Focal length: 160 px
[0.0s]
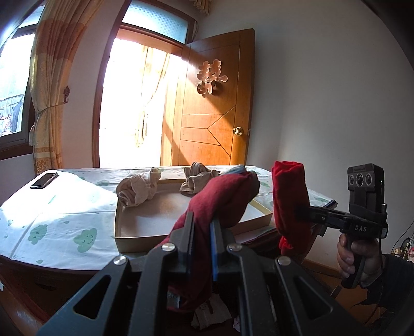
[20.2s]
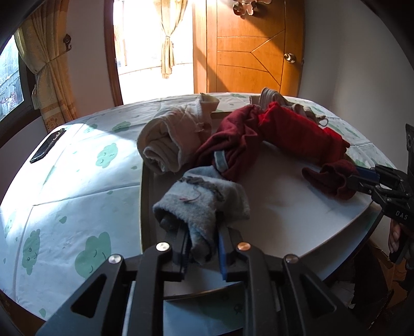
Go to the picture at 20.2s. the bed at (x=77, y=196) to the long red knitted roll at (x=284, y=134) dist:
29.5 cm
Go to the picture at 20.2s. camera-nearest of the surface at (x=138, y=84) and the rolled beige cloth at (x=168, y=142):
the rolled beige cloth at (x=168, y=142)
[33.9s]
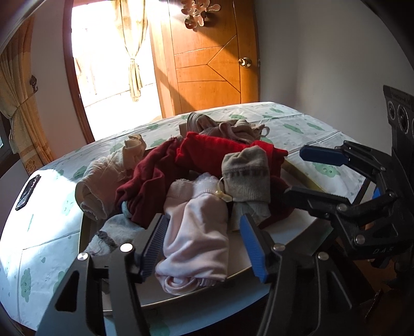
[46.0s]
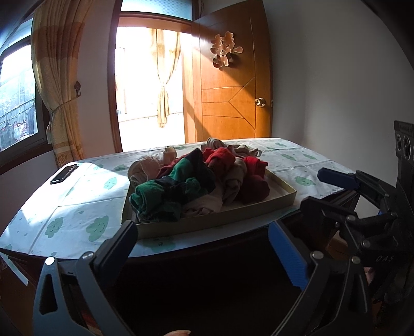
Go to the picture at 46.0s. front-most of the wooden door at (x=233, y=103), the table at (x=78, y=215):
the table
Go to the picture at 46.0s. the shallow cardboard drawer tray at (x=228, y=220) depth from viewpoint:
23.3 cm
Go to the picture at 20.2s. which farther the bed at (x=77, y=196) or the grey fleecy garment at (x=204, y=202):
the bed
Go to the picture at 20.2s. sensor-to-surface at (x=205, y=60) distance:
109.1 cm
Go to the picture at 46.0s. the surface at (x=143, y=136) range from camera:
274.1 cm
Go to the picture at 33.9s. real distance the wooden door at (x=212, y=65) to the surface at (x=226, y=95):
23.0 cm
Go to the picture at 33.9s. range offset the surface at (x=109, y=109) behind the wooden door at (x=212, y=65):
128.3 cm
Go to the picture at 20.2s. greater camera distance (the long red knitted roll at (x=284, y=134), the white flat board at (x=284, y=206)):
the long red knitted roll
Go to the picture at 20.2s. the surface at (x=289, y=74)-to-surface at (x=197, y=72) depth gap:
57.4 cm
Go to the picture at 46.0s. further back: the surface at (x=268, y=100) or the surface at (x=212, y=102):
the surface at (x=212, y=102)
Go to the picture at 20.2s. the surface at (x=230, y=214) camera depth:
11.9 cm
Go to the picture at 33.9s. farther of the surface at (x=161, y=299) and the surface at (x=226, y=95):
the surface at (x=226, y=95)
